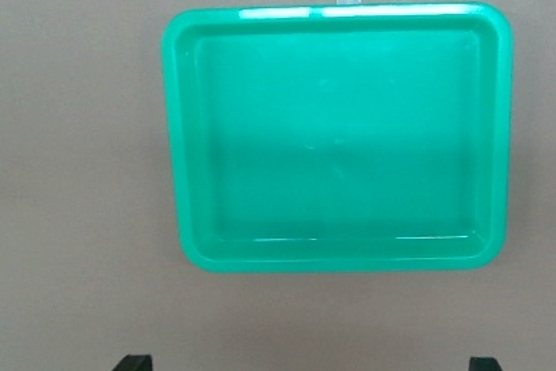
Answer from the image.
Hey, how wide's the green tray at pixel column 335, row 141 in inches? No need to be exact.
13 inches
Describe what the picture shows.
An empty green plastic tray with rounded corners lies on a plain greyish-brown surface, with two dark gripper tips just visible at the bottom edge.
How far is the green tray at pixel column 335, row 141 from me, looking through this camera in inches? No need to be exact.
22 inches
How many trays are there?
There is one tray.
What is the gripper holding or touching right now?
The gripper doesn't appear to be holding or touching anything.
